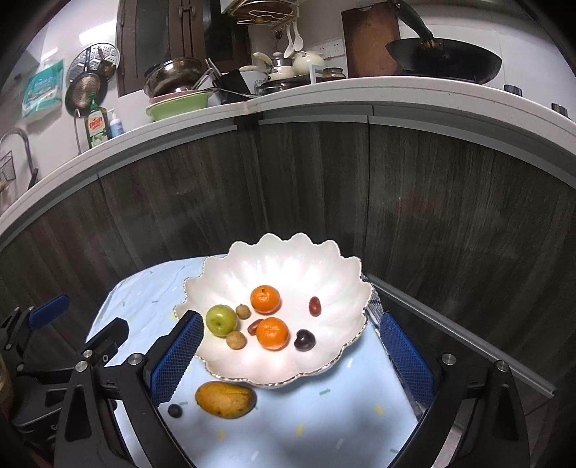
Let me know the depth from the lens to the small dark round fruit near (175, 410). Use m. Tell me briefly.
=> 0.205 m from the camera.
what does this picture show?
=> two black and blue robot grippers are on either side of a bowl of fruit in a kitchen.
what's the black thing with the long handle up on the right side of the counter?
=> it's a black frying pan or wok.
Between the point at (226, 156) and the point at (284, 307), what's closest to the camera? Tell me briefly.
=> That would be the point at (284, 307).
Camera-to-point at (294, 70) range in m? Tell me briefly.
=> 0.809 m.
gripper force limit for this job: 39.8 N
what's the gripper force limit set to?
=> 39.8 N
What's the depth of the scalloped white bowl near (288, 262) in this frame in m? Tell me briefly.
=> Roughly 0.412 m from the viewpoint.
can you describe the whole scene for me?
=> a white bowl with a wavy edge holds several fruits on a pale blue cloth, with a brownish yellow oval item and a small dark one lying beside it. black robot arms with blue pads reach in from both sides. behind them is a curved counter with dark wood-look panels, crowded with pans, bowls and other kitchen stuff.
